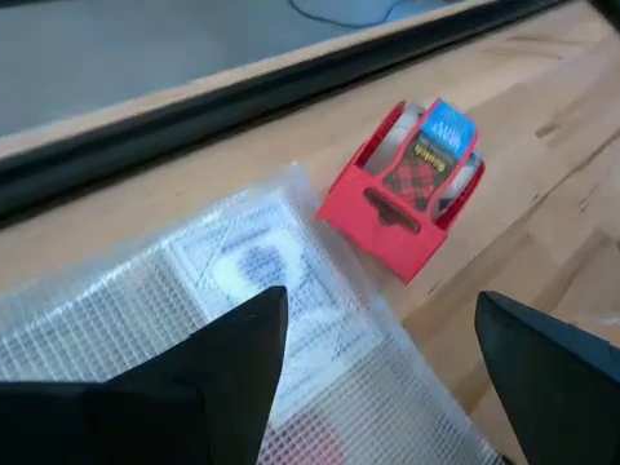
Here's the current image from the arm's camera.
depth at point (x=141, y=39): 1.250 meters.
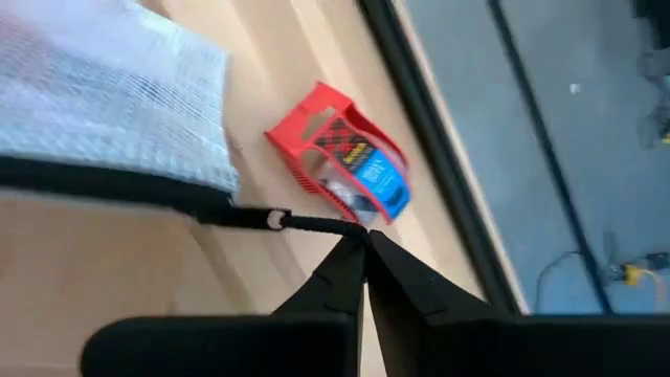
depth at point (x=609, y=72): 1.563 meters.
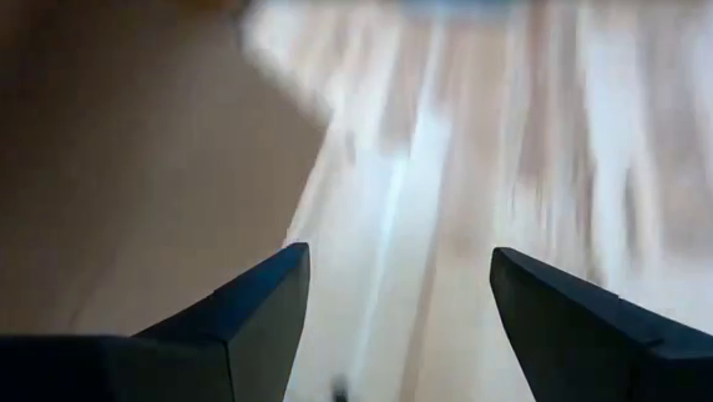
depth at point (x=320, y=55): 0.514 meters.
